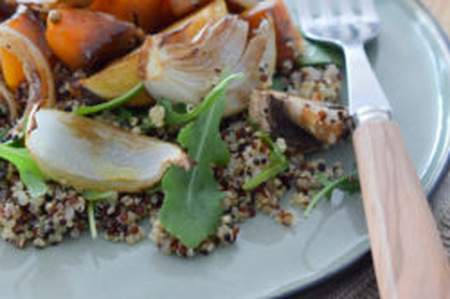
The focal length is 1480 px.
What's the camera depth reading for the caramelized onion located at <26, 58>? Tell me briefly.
Somewhere near 23.4 inches.
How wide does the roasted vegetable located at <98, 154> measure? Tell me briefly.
1.0 inches, roughly.
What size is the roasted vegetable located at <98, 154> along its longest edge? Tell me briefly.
Around 2.5 inches long.
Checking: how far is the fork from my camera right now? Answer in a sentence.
That's 20.5 inches.
